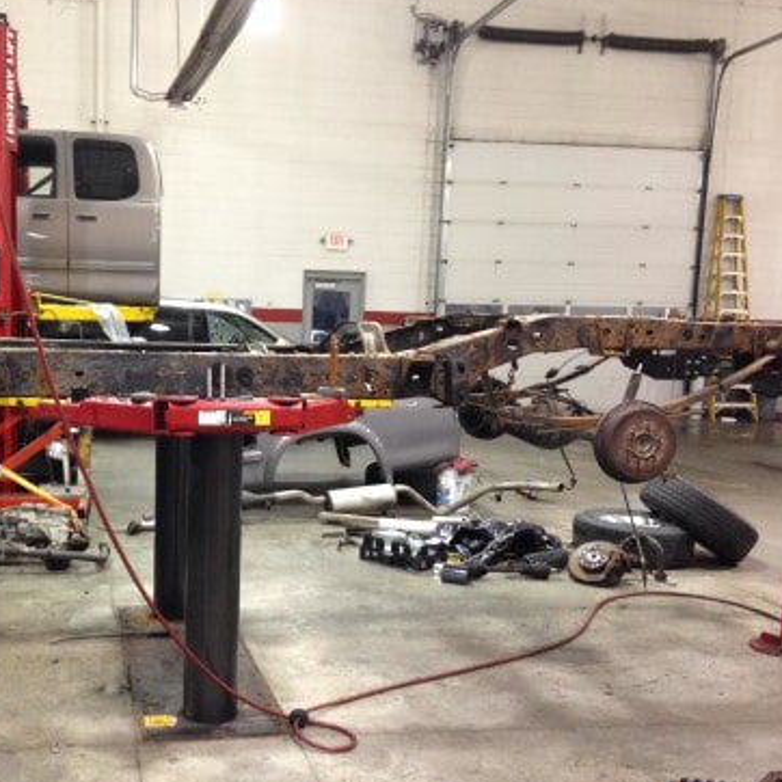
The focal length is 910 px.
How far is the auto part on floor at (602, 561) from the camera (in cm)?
509.0
